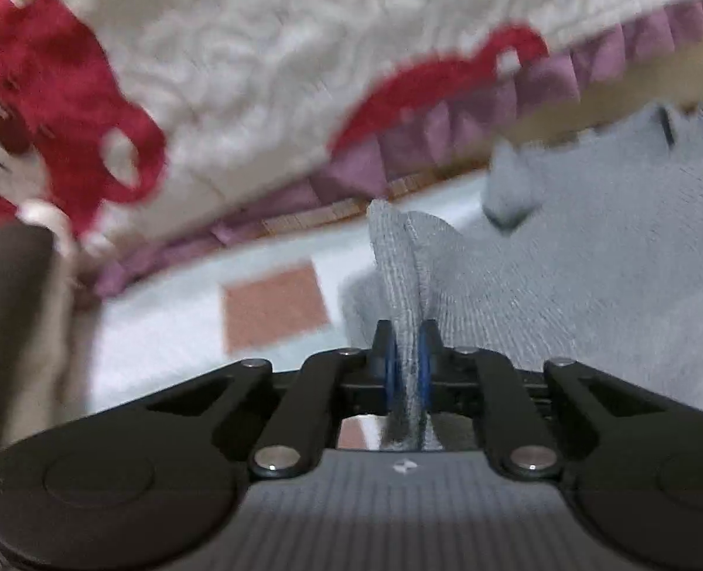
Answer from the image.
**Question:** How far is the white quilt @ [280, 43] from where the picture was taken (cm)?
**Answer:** 25.6

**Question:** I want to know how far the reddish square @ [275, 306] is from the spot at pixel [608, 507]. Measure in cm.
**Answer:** 24.9

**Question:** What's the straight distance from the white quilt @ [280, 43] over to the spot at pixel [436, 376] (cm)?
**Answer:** 24.8

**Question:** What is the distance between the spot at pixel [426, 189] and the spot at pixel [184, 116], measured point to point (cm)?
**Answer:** 19.2

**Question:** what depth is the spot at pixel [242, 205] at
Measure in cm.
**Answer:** 32.8

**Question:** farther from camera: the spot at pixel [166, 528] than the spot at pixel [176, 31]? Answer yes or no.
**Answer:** no

